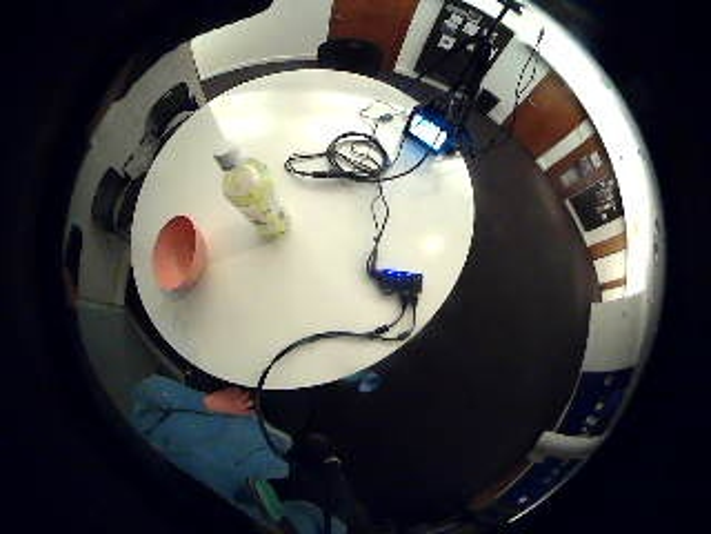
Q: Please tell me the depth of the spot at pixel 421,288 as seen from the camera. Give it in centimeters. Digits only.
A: 32.1
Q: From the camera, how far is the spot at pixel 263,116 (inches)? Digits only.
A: 15.0
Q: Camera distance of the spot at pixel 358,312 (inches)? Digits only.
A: 12.2
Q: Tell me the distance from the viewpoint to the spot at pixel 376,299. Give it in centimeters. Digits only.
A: 32.1
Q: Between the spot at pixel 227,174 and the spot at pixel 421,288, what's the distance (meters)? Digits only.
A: 0.363
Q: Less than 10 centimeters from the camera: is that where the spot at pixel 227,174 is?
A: No
